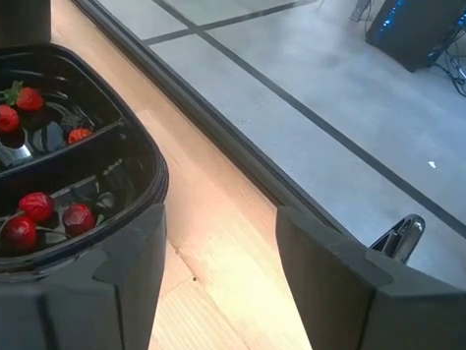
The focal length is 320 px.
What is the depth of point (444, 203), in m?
1.50
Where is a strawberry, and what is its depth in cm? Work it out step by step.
Position in the image: (36, 202)
Edges: (26, 194), (48, 217)
Apparent span = sqrt((48 - 26)**2 + (217 - 194)**2) = 32 px
True span ~ 2.4 cm
Depth = focal length * true span / apparent span = 320 * 2.4 / 32 = 24.0 cm
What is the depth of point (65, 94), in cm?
33.0
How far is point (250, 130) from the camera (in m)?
1.66
